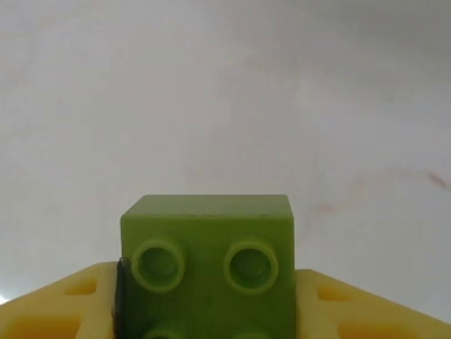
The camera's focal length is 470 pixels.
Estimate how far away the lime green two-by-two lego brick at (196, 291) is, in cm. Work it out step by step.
Real span ≈ 3.0 cm
Edges: (122, 291), (295, 291)
Span in pixels = 295 - 122 = 173 px
Distance from the camera = focal length · real span / span in pixels = 470 · 3.0 / 173 = 8.2 cm
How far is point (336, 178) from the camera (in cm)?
17.0
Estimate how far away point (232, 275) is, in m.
0.077
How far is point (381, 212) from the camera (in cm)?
16.9
